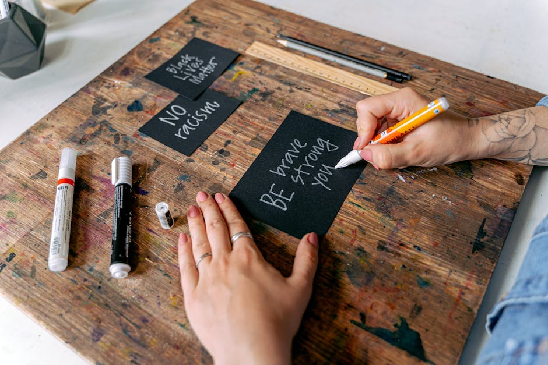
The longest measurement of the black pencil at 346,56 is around 0.176 metres.
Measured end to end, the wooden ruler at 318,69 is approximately 0.196 metres.
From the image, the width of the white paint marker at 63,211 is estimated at 0.017 metres.
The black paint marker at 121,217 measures 0.017 metres across.
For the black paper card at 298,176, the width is 0.103 metres.
